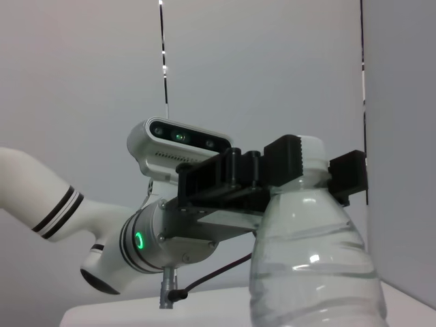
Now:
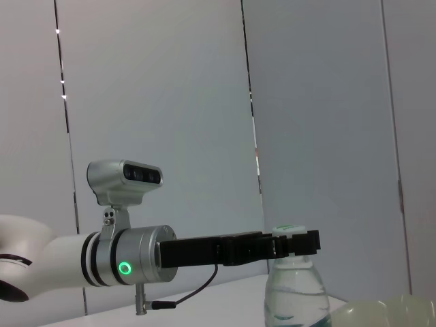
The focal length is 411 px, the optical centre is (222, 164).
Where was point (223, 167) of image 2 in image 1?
[326, 152]
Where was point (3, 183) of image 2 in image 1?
[107, 156]
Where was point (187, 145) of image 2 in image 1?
[287, 126]
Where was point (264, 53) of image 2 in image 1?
[385, 22]
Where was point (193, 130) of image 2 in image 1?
[296, 109]
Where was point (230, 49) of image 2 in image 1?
[345, 18]
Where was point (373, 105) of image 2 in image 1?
out of view
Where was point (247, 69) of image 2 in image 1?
[363, 40]
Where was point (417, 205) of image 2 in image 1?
out of view
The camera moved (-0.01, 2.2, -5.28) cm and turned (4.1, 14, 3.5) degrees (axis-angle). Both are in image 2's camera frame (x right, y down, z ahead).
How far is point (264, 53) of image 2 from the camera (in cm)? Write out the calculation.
In image 1: (385, 22)
Lens distortion: small
Corrected for the turn = (385, 22) rotated by (-4.1, -14, -3.5) degrees = (268, 56)
Shift in x = 268 - 264 = 4 px, too small to triangulate
Estimated depth: about 87.2 cm
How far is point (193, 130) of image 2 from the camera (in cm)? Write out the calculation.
In image 1: (296, 109)
Lens distortion: small
Corrected for the turn = (296, 109) rotated by (-4.1, -14, -3.5) degrees = (192, 138)
Shift in y = 138 - 130 = 8 px, too small to triangulate
Estimated depth: about 89.5 cm
